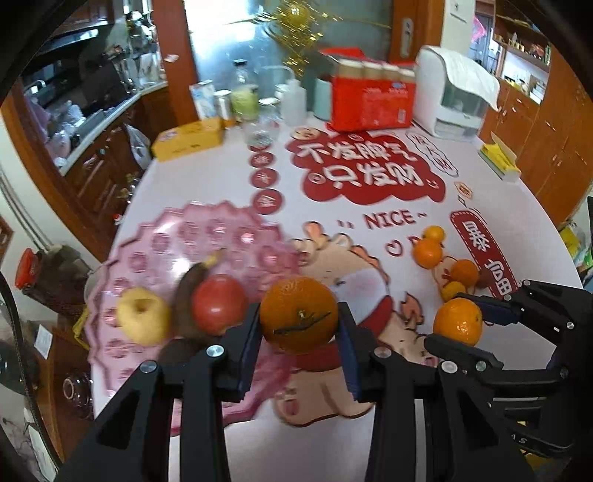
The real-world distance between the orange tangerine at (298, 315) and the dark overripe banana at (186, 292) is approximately 20.5cm.
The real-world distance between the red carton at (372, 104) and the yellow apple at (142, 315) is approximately 62.7cm.
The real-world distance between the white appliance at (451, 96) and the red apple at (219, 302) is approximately 74.2cm.
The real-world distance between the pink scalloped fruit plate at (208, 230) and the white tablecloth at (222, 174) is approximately 19.6cm.
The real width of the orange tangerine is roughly 3.6cm.
